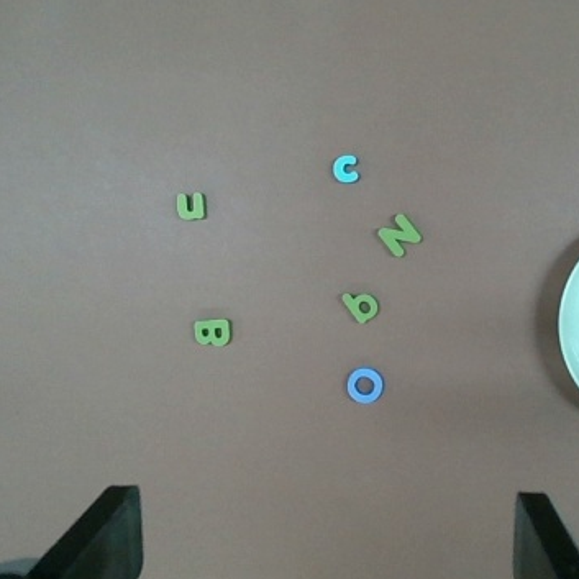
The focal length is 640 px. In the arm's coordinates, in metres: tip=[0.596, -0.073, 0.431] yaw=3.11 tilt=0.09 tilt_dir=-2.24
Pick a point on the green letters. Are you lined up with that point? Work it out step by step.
Green letters: pixel (397, 233)
Spot straight below the gripper: (334, 343)
Error right in the picture ≈ 0.061 m
Error up in the picture ≈ 0.101 m
Picture right, in the arm's axes = (cos(yaw), sin(yaw)) = (cos(3.11), sin(3.11)) = (-1.000, 0.032)
Picture up, in the arm's axes = (-sin(yaw), cos(yaw)) = (-0.032, -1.000)
Move = error right * picture right + error up * picture up = 0.061 * (-1.000, 0.032) + 0.101 * (-0.032, -1.000) = (-0.064, -0.099) m
Target = tip + move = (0.596, -0.073) + (-0.064, -0.099) = (0.532, -0.172) m
Distance to move = sqrt((-0.064)^2 + (-0.099)^2) = 0.118 m
Lined up (within 0.02 m)? 0.118 >= 0.02, so no
